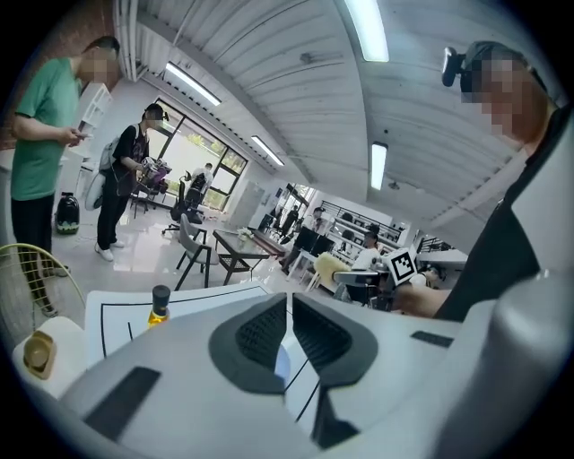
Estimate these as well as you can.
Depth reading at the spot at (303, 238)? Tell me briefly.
That's 2.82 m.
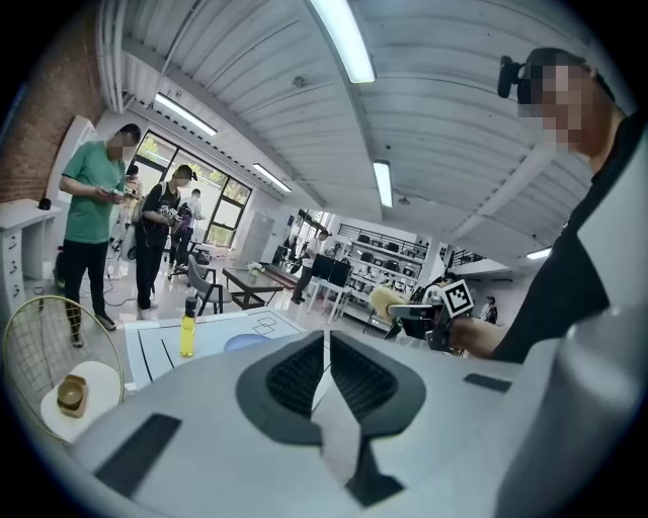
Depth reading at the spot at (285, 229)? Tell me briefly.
That's 5.36 m.
